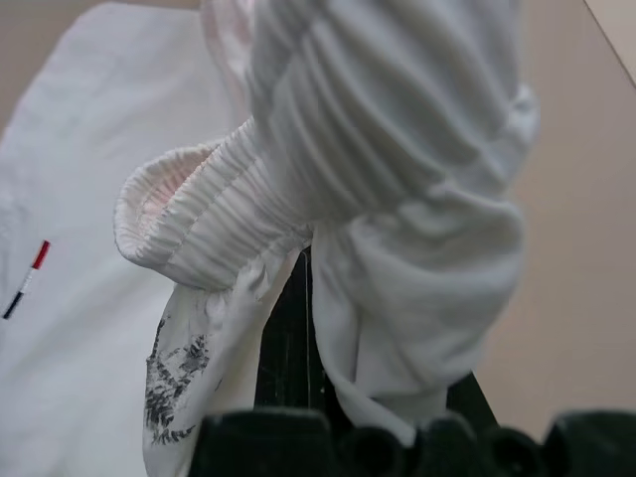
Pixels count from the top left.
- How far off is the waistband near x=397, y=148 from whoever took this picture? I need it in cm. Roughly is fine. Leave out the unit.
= 7
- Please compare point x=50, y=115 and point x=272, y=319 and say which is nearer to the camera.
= point x=272, y=319
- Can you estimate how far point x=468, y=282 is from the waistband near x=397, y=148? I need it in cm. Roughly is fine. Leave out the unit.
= 3
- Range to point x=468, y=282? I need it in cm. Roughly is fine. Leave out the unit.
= 8
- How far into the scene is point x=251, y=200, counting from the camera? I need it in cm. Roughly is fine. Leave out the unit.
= 8
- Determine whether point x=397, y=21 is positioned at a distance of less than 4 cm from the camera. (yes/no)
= No
